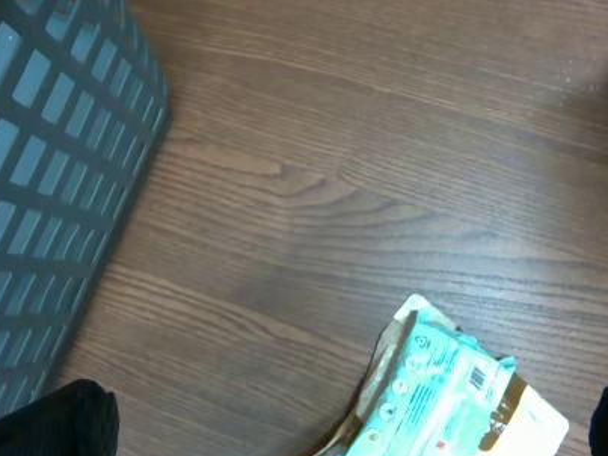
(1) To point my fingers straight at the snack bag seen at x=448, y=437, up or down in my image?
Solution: Down
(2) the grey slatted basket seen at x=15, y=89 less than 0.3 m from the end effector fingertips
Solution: Yes
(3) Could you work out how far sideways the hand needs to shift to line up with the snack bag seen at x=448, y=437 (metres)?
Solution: Right by 0.071 m
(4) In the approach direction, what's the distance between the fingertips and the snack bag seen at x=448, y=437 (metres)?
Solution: About 0.168 m
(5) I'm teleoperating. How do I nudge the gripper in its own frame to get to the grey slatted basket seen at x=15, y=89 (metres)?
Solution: Left by 0.153 m / up by 0.034 m / forward by 0.162 m
